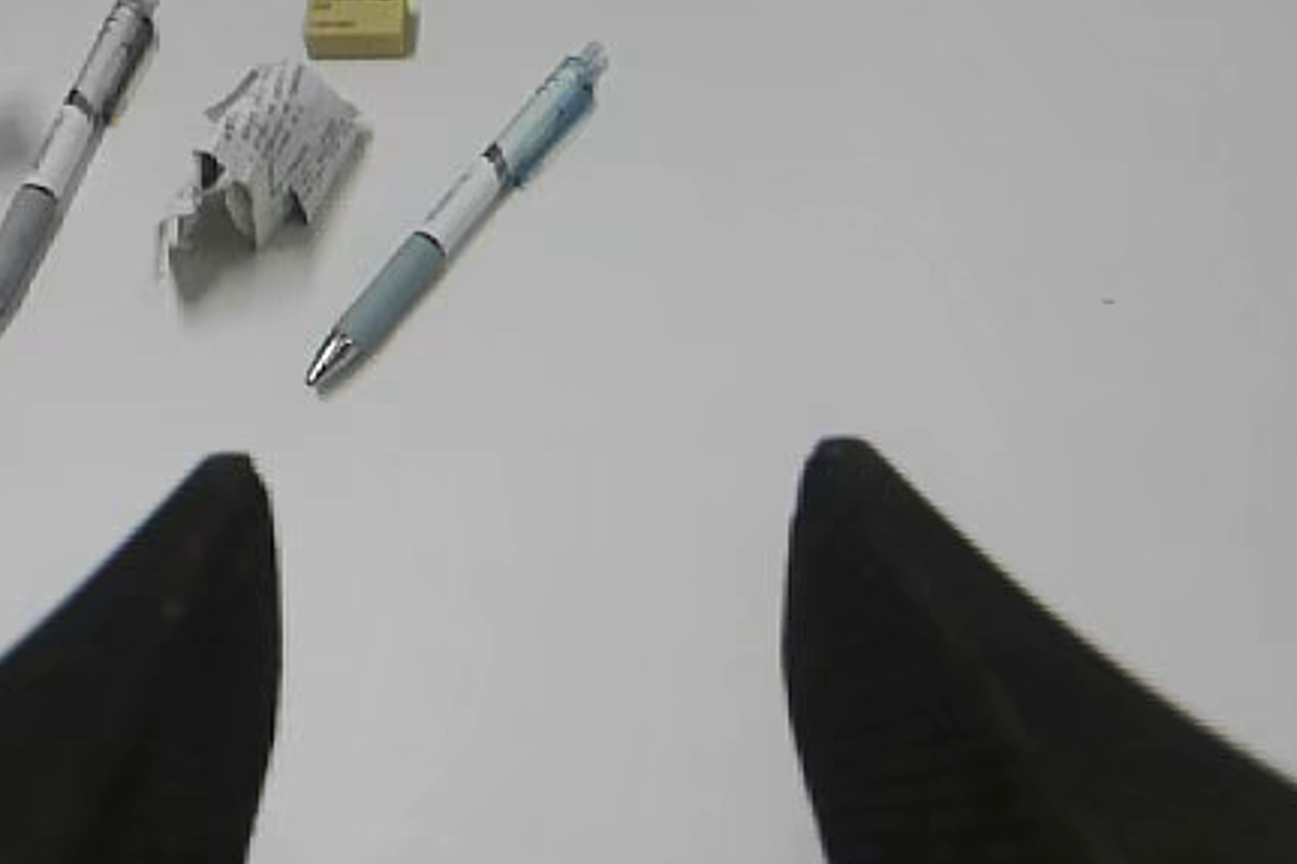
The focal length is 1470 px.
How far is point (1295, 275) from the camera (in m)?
0.403
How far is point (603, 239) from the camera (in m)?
0.421
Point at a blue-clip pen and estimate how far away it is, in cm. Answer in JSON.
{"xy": [555, 109], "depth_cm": 44.3}
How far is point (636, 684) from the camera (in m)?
0.341
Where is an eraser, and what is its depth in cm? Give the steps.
Location: (347, 22)
Edge pixels: (305, 24), (410, 24)
Apparent span = 410 - 305 = 105 px
Physical span: about 3.4 cm
Depth = focal length * physical span / apparent span = 1470 * 3.4 / 105 = 47.6 cm
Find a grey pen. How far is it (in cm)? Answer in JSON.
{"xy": [40, 203], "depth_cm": 42.9}
